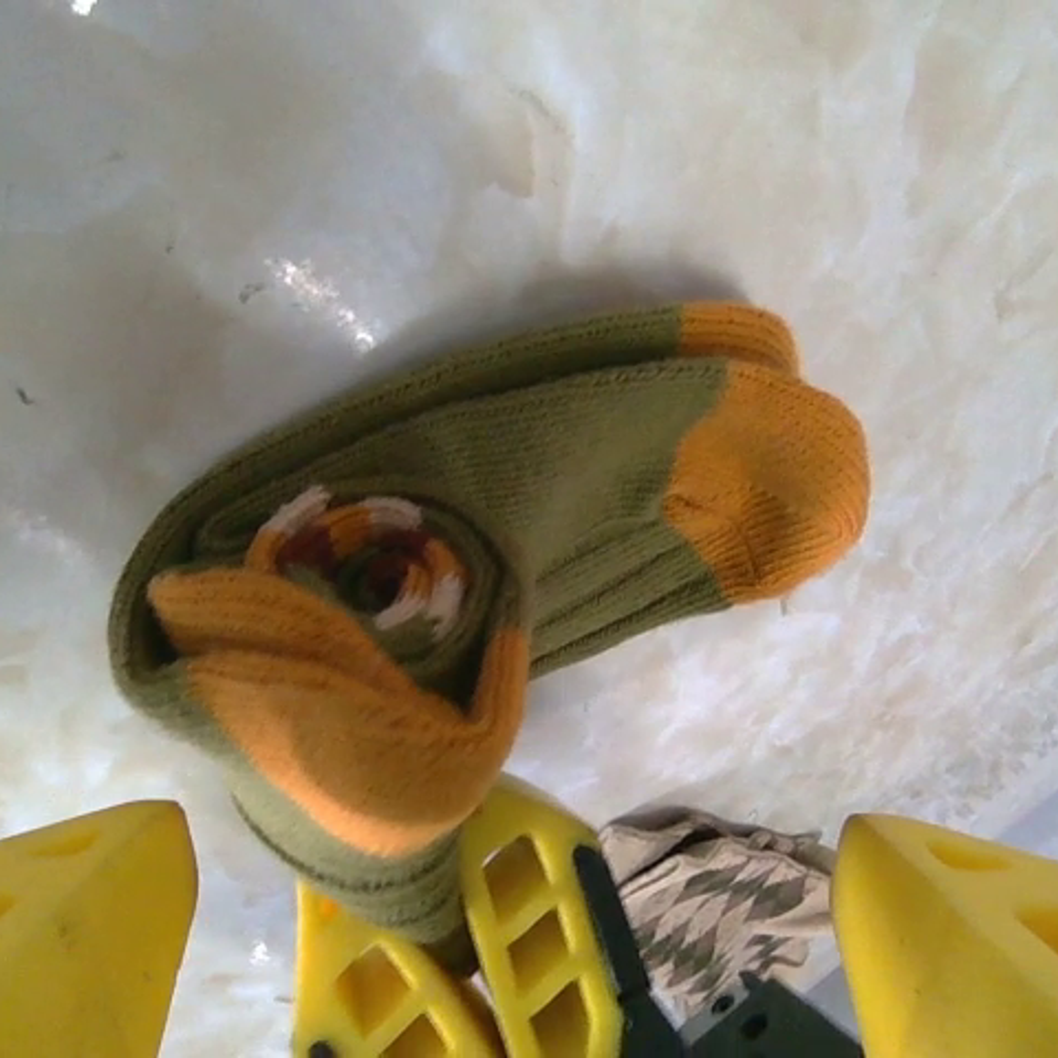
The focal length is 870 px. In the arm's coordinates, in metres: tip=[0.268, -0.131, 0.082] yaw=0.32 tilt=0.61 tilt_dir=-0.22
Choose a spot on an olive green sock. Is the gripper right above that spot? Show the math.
Olive green sock: pixel (547, 474)
Where the gripper would land: (417, 696)
Error right in the picture ≈ 0.037 m
Error up in the picture ≈ 0.000 m
Picture right, in the arm's axes = (cos(yaw), sin(yaw)) = (cos(0.32), sin(0.32)) = (0.949, 0.315)
Picture up, in the arm's axes = (-sin(yaw), cos(yaw)) = (-0.315, 0.949)
Move = error right * picture right + error up * picture up = 0.037 * (0.949, 0.315) + 0.000 * (-0.315, 0.949) = (0.035, 0.012) m
Target = tip + move = (0.268, -0.131) + (0.035, 0.012) = (0.303, -0.119) m
Distance to move = sqrt(0.035^2 + 0.012^2) = 0.037 m
Lined up (within 0.02 m)? 0.037 >= 0.02, so no
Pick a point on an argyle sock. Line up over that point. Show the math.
Argyle sock: pixel (726, 900)
Where the gripper would land: (417, 696)
Error right in the picture ≈ 0.135 m
Error up in the picture ≈ -0.268 m
Picture right, in the arm's axes = (cos(yaw), sin(yaw)) = (cos(0.32), sin(0.32)) = (0.949, 0.315)
Picture up, in the arm's axes = (-sin(yaw), cos(yaw)) = (-0.315, 0.949)
Move = error right * picture right + error up * picture up = 0.135 * (0.949, 0.315) + (-0.268) * (-0.315, 0.949) = (0.213, -0.212) m
Target = tip + move = (0.268, -0.131) + (0.213, -0.212) = (0.481, -0.343) m
Distance to move = sqrt(0.213^2 + (-0.212)^2) = 0.301 m
Already lined up (within 0.02 m)? 0.301 >= 0.02, so no
